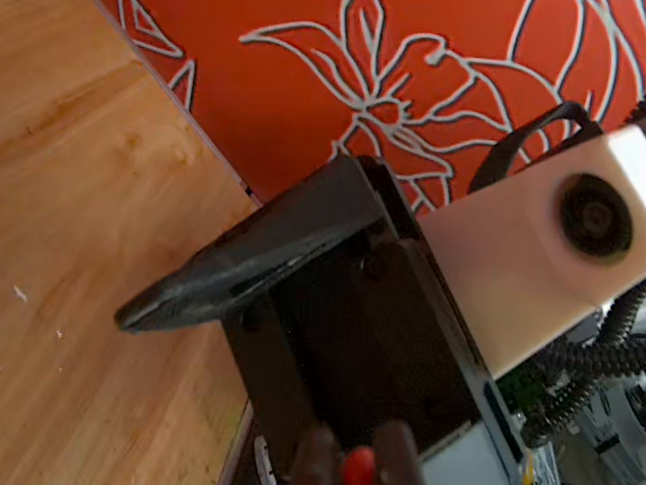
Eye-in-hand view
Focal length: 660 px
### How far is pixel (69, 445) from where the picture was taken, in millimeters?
421 millimeters

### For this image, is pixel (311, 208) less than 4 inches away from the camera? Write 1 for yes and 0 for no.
0

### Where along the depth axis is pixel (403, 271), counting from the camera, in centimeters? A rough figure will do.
21 centimeters

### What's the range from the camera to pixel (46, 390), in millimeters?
423 millimeters

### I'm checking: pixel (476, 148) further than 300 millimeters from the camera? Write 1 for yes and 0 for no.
1

